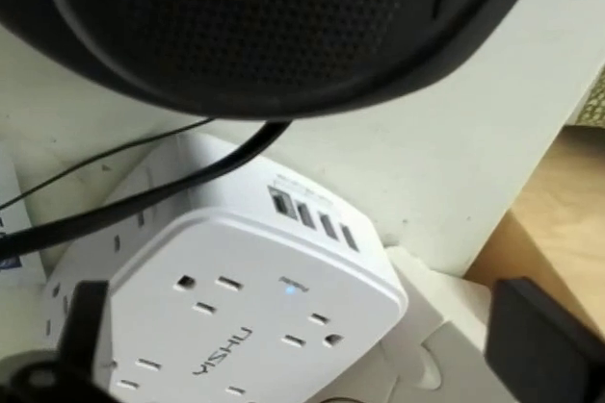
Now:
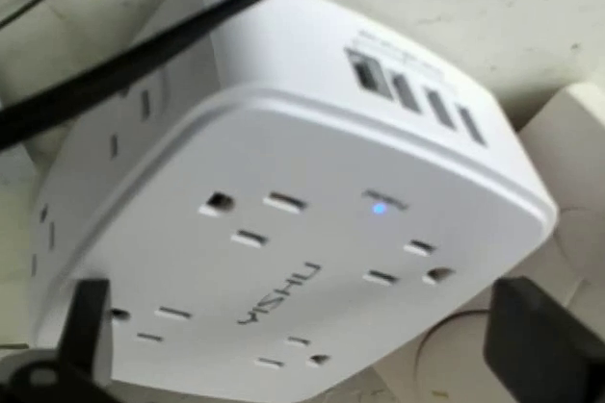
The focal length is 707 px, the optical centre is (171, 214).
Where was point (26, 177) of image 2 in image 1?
[38, 282]
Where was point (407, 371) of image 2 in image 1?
out of view
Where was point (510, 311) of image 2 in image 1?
on the gripper
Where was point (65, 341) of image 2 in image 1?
on the gripper
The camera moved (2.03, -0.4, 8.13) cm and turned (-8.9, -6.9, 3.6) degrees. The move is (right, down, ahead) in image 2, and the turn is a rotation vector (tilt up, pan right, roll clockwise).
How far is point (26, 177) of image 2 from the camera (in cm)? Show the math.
Match in image 1: (38, 282)
Lens distortion: small
With the camera's turn undone = (38, 282) rotated by (8.9, 6.9, -3.6) degrees = (126, 177)
Shift in x = 126 - 26 = 100 px
Pixels from centre = 126 - 171 = -45 px
Depth = (focal length × move right - pixels from centre × move ahead) / shift = (707 × 2.03 - (-45) × 8.13) / 100 = (1435.21 - (-365.85)) / 100 = 1801.06 / 100 = 18.0 cm
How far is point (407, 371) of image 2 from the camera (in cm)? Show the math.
Match in image 1: out of view, so can't triangulate
Depth ≈ 21.7 cm
